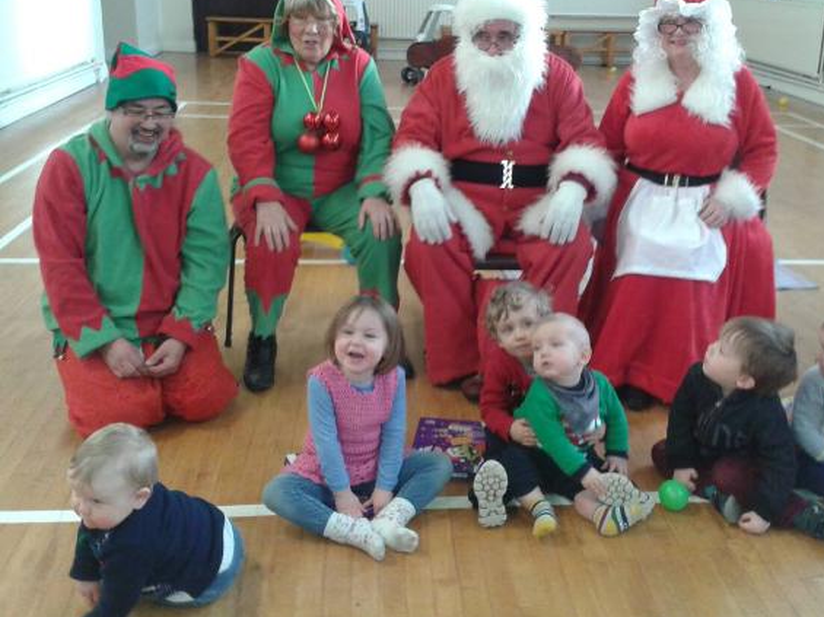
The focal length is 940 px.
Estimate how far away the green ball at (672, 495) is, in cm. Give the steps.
Edge pixels: (658, 495), (691, 495)
Physical size ≈ 8.2 cm
Size in pixels = 691 - 658 = 33 px
Depth = focal length × physical size / size in pixels = 940 × 8.2 / 33 = 233.6 cm
